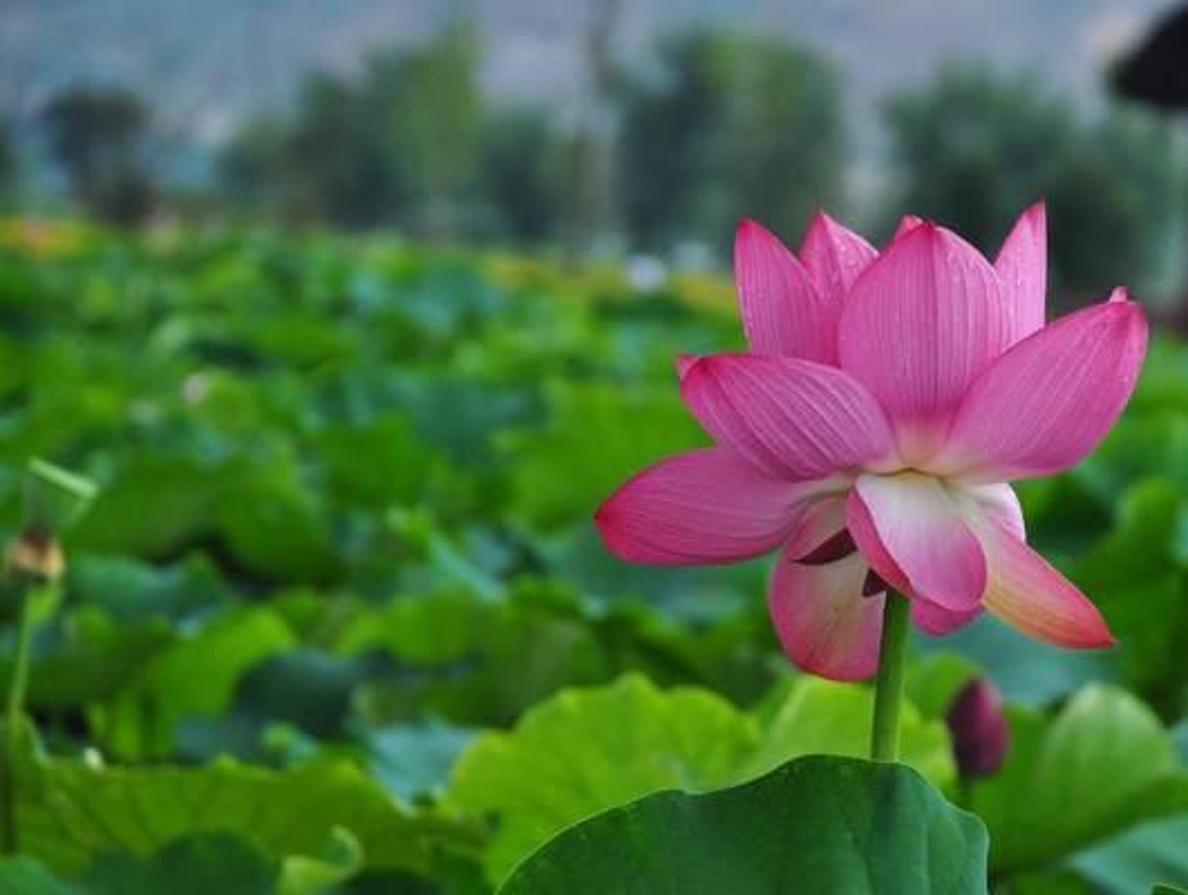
Does the pink lotus flower measure less than 10 in from side to side?
Options: No | Yes
Yes
Do you know how wide the pink petal at x=922, y=332 is?
Options: 21 in | 10 in | 2 in | 5 in
2 in
Can the hand, opened 0.8 in, get around the green stem at x=889, y=679?
Options: No | Yes
Yes
how far between the green stem at x=889, y=679 and the pink lotus flower at x=887, y=435
Options: 7 in | 2 in | 1 in | 3 in
3 in
The pink petal at x=922, y=332 is how far from the camera?
Options: 181 in | 112 in | 43 in | 69 in
43 in
